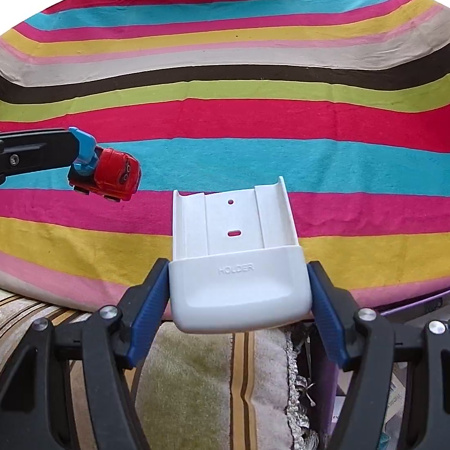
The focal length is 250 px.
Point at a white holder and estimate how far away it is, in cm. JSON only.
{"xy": [238, 274], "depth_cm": 10.6}
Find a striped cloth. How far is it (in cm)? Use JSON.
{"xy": [234, 75], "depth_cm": 32.2}
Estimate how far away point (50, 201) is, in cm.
22.9
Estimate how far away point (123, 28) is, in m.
0.409
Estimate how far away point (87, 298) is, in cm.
17.5
